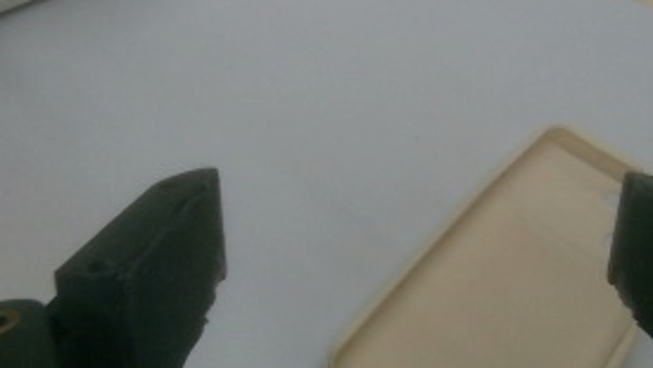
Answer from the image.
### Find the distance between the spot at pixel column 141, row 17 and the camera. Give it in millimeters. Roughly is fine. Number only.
320

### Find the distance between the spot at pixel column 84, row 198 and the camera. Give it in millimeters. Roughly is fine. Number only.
241

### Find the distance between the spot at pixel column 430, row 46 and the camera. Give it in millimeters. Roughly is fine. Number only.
295

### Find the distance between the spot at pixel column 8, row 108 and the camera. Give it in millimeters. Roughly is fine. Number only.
277

